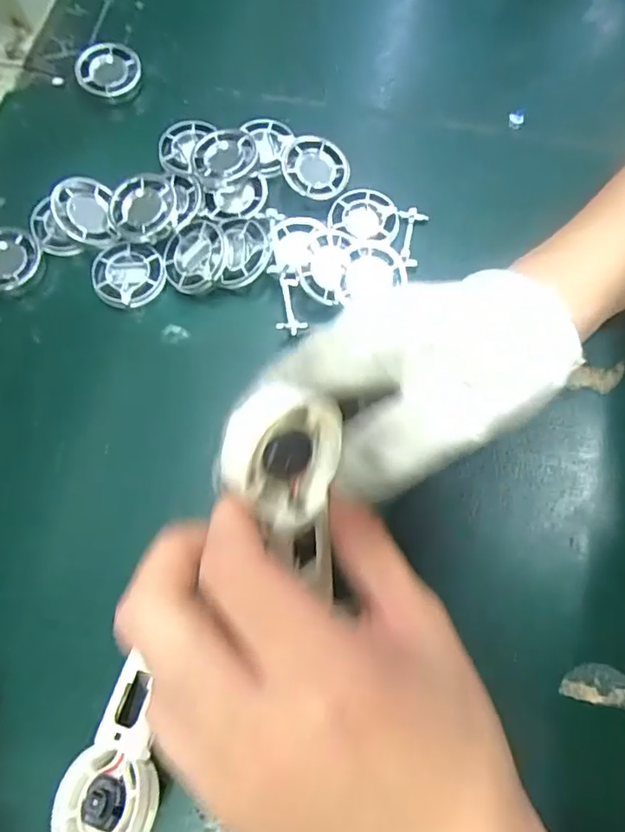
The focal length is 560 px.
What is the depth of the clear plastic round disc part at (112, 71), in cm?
35.0
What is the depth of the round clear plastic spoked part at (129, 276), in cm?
30.3
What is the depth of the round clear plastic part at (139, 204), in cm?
30.3
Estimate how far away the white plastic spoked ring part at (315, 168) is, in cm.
32.2
